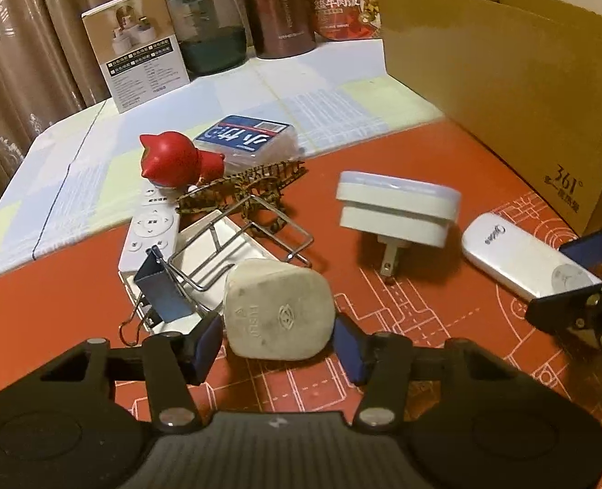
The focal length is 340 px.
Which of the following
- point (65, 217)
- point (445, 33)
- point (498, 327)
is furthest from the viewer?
point (65, 217)

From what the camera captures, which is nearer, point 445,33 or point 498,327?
point 498,327

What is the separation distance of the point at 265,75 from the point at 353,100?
17.8 centimetres

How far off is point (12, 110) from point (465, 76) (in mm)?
1701

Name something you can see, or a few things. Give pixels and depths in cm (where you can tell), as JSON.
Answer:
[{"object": "tissue pack", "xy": [248, 138], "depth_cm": 26.8}, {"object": "blue binder clip", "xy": [161, 287], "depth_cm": 17.1}, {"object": "wire rack", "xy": [217, 238]}, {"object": "white Midea remote", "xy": [510, 252], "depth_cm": 17.0}, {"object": "white night-light adapter", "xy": [396, 211], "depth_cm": 15.8}, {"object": "open cardboard box", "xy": [491, 68], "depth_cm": 21.2}]

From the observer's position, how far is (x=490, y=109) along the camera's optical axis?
0.777 ft

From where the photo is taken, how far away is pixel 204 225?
0.244 m

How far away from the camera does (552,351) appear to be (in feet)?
0.448

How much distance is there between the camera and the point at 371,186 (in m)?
0.162

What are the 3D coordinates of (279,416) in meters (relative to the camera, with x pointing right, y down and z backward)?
(-0.004, 0.034, -0.062)

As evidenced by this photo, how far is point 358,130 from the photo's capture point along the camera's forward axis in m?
0.307

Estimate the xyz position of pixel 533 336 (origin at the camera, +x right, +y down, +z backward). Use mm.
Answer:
(124, 49, -146)

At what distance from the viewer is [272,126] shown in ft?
0.906

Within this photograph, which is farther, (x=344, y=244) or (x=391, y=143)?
(x=391, y=143)

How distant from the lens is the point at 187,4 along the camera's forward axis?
42.1cm

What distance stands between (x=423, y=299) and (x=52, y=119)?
1.641 metres

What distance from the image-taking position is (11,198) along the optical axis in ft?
1.165

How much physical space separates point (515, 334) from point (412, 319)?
0.059 m
